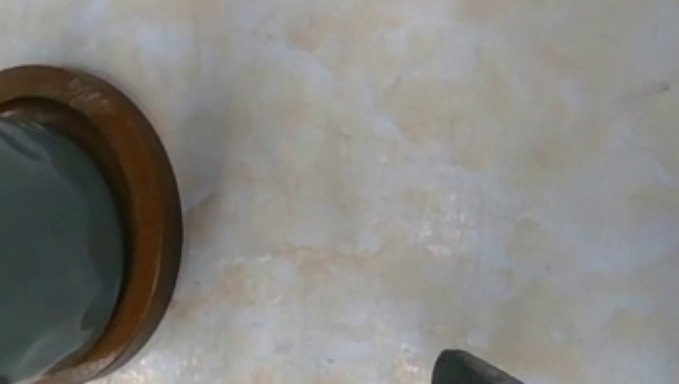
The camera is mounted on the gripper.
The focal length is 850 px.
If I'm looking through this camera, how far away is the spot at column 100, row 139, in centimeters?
That's 25.9 centimeters.
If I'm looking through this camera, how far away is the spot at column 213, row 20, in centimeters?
That's 25.8 centimeters.
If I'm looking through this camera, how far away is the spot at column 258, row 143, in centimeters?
That's 25.2 centimeters.
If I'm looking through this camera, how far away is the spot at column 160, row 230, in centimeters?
That's 25.3 centimeters.
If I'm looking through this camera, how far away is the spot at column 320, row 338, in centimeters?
That's 24.5 centimeters.
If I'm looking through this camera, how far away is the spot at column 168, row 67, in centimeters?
That's 26.4 centimeters.
